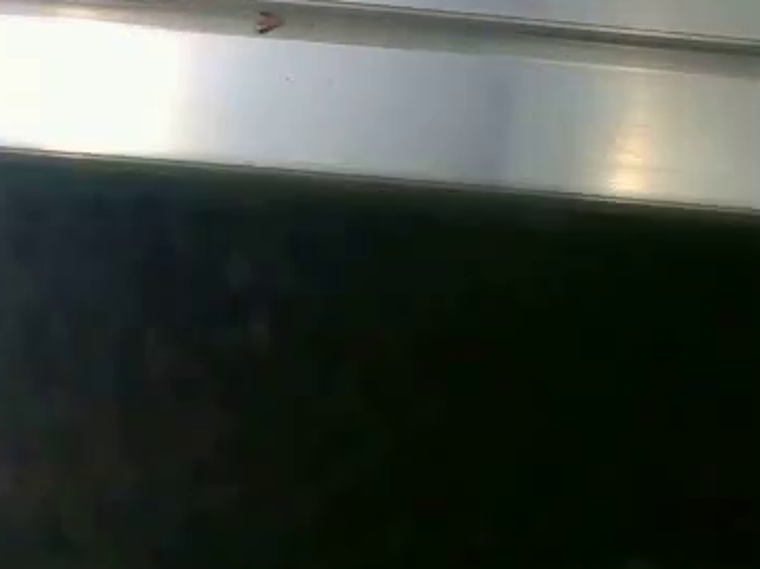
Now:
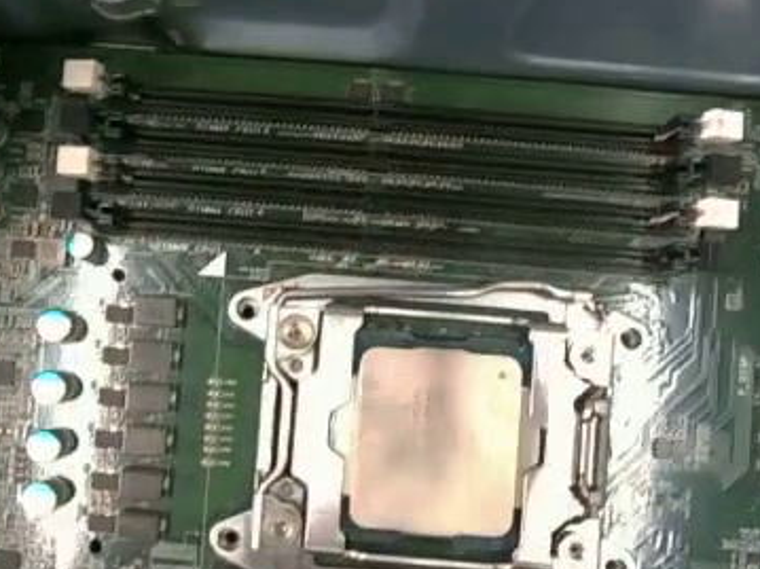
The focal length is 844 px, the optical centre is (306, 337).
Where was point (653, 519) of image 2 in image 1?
out of view
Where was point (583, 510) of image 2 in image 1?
out of view
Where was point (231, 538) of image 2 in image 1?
out of view
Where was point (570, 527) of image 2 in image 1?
out of view
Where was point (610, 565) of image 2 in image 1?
out of view
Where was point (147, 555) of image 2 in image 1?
out of view
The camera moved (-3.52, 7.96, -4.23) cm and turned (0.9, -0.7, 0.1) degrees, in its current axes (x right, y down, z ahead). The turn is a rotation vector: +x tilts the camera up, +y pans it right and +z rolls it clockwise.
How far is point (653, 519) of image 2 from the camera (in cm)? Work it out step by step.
Same point in image 1: out of view, so can't triangulate
Depth ~ 20.4 cm
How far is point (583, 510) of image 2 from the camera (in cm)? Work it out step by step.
Same point in image 1: out of view, so can't triangulate
Depth ~ 19.9 cm
